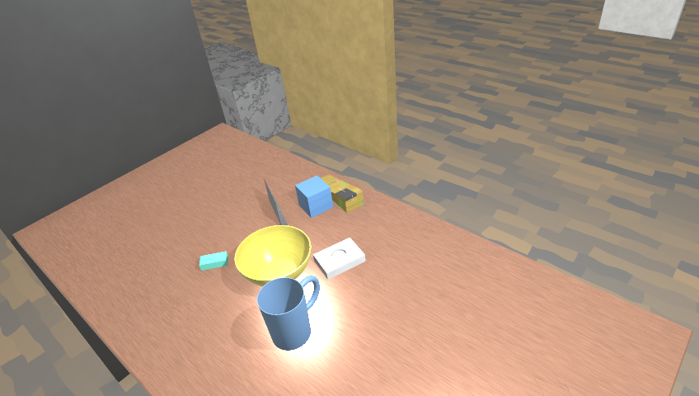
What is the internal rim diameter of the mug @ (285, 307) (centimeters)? 7
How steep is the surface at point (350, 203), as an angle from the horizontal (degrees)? 90
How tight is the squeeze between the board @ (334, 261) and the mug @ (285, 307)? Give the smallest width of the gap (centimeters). 6
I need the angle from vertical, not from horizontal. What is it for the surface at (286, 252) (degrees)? 45
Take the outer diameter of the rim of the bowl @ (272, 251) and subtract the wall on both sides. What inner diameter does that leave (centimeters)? 13
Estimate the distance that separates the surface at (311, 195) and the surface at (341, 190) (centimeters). 8
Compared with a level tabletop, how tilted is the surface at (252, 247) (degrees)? 63
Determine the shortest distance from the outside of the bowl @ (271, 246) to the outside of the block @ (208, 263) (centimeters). 5
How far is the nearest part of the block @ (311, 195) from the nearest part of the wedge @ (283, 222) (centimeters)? 4
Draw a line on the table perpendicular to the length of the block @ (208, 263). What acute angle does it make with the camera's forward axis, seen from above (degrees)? 10
